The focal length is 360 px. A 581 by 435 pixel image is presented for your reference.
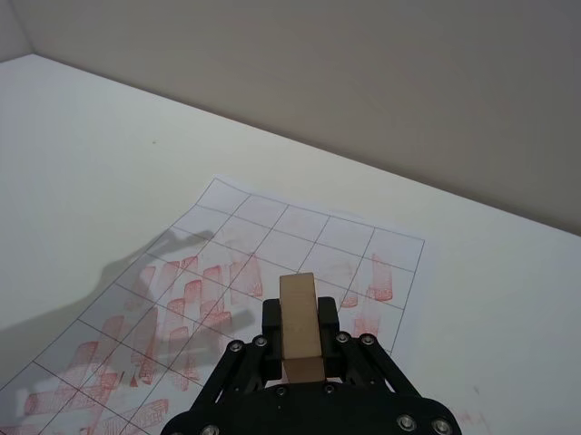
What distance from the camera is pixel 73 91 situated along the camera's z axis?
44.8cm

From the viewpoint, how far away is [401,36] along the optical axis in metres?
0.276

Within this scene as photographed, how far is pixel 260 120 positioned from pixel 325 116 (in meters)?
0.081

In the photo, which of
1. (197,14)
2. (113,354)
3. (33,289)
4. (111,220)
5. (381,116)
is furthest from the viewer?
(197,14)

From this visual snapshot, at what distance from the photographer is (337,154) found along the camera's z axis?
0.362 meters

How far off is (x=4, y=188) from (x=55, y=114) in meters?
0.128

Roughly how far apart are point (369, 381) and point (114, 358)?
163 millimetres

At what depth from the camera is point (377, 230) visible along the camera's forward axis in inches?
11.14

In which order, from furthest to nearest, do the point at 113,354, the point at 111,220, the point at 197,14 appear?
1. the point at 197,14
2. the point at 111,220
3. the point at 113,354

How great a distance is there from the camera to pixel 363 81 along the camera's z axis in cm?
31.0

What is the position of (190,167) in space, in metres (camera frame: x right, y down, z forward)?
(-0.097, -0.048, 0.339)

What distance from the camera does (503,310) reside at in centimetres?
23.4

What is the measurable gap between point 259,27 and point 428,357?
31.3 centimetres

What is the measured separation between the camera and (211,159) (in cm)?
34.7

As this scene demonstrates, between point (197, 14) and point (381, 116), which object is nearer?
point (381, 116)

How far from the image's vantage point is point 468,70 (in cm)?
26.4

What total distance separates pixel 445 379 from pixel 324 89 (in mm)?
256

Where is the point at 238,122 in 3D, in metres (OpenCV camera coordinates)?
(-0.060, -0.105, 0.394)

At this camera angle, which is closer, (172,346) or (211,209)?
(172,346)

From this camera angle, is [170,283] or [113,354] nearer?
[113,354]

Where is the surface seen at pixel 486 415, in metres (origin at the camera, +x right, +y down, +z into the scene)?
(0.105, 0.108, 0.192)

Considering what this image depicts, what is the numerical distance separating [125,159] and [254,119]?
140mm

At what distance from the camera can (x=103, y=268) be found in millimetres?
260
